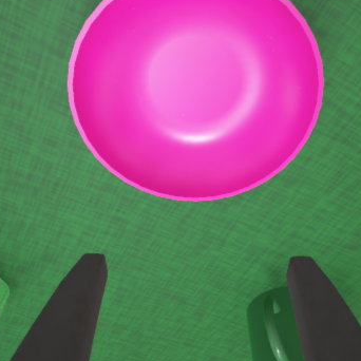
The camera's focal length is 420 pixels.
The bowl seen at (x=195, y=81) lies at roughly 30 cm from the camera.
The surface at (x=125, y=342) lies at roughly 50 cm from the camera.
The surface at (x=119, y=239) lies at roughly 40 cm from the camera.
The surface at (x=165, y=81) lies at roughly 30 cm from the camera.
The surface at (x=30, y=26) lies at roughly 28 cm from the camera.
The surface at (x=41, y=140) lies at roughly 33 cm from the camera.
